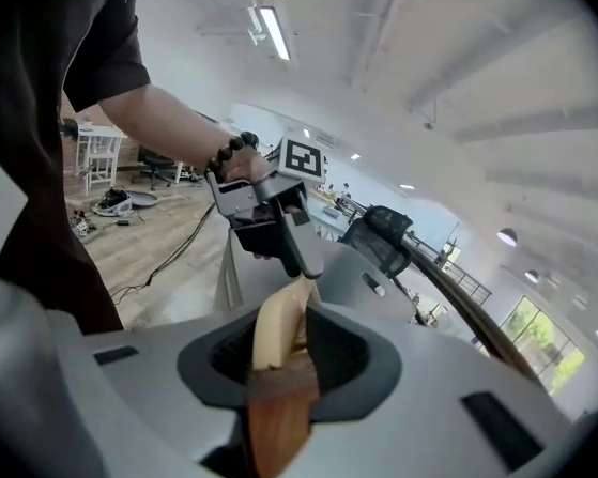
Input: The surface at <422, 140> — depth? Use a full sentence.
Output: From where the picture was taken, the surface at <422, 140> is about 2837 mm away.
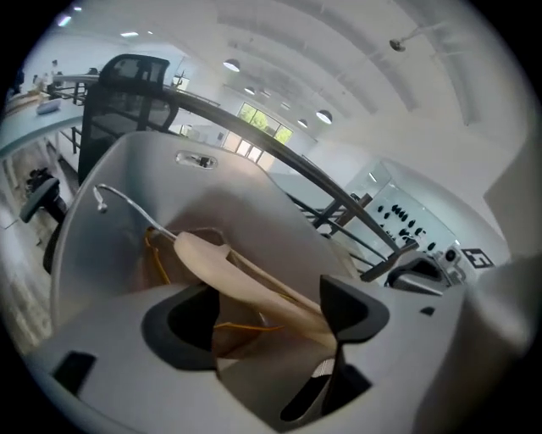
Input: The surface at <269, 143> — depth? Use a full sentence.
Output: From where the picture was taken, the surface at <269, 143> is about 593 mm away.
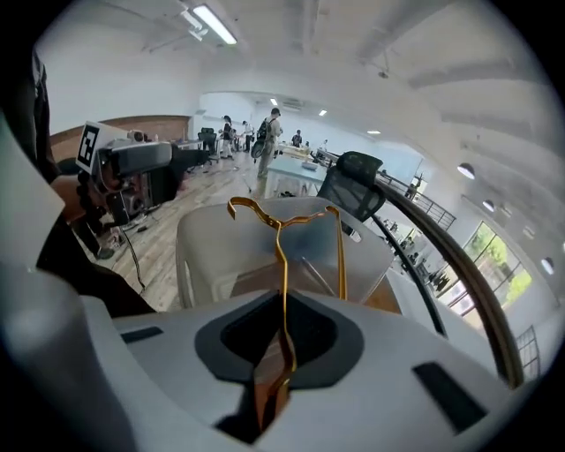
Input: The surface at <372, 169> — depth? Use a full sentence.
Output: From where the picture was taken, the surface at <372, 169> is about 618 mm away.
